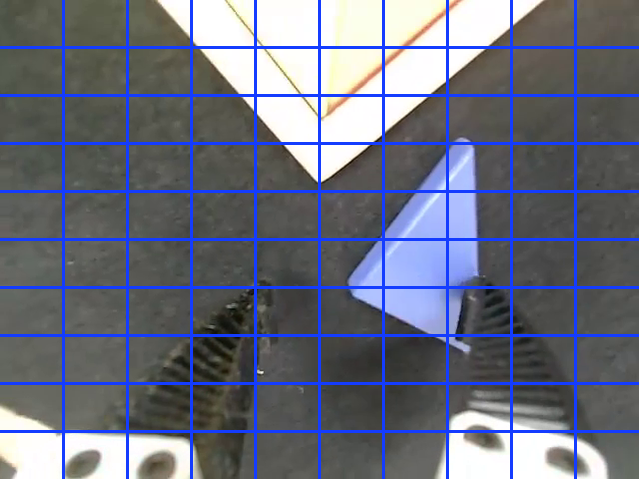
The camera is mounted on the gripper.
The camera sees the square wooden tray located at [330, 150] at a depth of 11 cm.
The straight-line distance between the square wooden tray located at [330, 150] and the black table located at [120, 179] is 5 cm.
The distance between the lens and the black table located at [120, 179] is 12 cm.
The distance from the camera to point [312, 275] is 13 cm.
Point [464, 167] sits 12 cm from the camera.
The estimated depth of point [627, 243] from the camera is 13 cm.
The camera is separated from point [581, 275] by 14 cm.
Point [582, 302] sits 14 cm from the camera.
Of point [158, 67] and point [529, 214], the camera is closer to point [158, 67].
